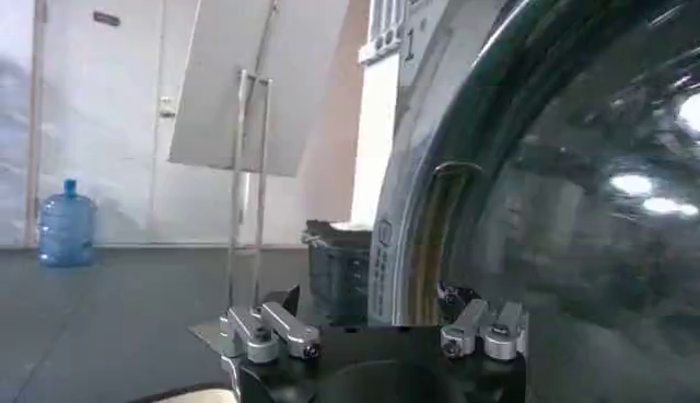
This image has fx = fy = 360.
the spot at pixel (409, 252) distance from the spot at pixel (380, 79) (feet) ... 5.3
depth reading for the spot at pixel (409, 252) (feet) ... 1.0
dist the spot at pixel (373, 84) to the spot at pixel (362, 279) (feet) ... 3.2
